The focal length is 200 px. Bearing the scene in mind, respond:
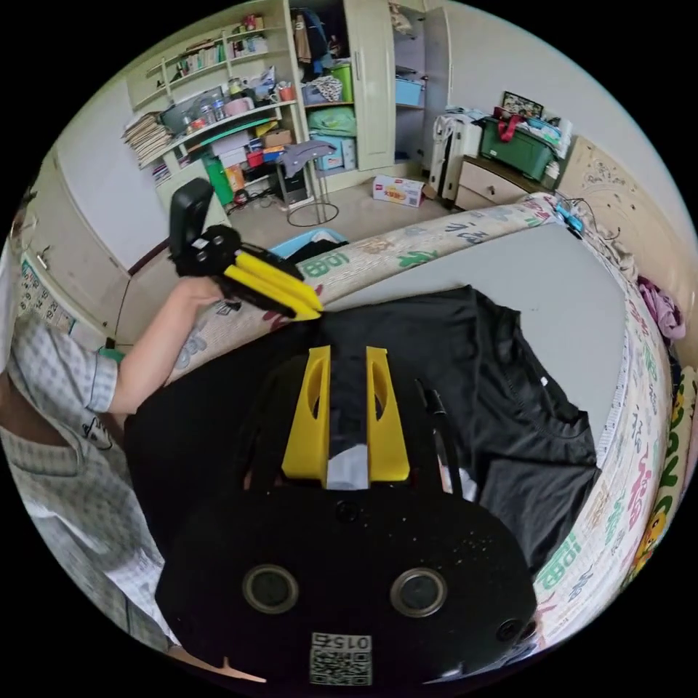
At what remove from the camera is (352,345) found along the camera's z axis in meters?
0.285

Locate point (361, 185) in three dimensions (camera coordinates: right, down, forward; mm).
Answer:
(177, -1939, 1894)

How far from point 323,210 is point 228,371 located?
6.310 feet

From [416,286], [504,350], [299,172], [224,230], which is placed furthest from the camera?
[299,172]

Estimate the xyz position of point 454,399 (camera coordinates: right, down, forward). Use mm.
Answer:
(147, 62, 252)

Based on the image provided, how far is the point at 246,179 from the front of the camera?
1639mm

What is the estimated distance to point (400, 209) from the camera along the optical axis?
1.575 m

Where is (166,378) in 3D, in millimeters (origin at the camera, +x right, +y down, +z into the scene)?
(-346, 48, 303)

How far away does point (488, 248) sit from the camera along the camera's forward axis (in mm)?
418

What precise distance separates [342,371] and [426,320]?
0.152 metres

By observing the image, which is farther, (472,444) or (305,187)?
(305,187)

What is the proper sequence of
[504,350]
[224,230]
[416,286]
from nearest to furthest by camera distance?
[224,230] → [504,350] → [416,286]

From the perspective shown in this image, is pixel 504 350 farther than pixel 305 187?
No

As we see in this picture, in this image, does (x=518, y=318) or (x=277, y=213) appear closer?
(x=518, y=318)

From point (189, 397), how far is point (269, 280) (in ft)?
0.744

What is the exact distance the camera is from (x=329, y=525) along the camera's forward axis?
4.1 centimetres

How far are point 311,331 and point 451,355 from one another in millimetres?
210

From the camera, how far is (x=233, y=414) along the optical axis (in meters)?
0.251

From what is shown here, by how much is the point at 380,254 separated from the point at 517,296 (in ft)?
1.052

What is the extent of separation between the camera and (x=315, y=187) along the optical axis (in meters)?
1.674

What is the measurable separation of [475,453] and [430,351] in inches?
6.12

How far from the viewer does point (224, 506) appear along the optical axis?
0.043 meters

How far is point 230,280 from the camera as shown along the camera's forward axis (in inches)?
7.87
